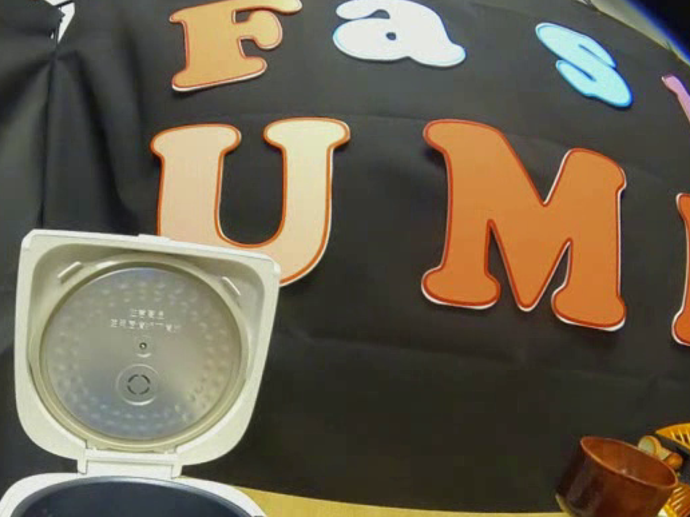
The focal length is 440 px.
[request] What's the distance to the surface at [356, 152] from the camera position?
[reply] Roughly 25.4 inches
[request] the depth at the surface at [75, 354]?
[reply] Roughly 12.2 inches
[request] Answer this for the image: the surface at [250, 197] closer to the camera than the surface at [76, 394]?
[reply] No
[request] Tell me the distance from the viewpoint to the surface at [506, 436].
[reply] Roughly 24.2 inches
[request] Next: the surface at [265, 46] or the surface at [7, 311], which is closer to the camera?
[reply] The surface at [7, 311]
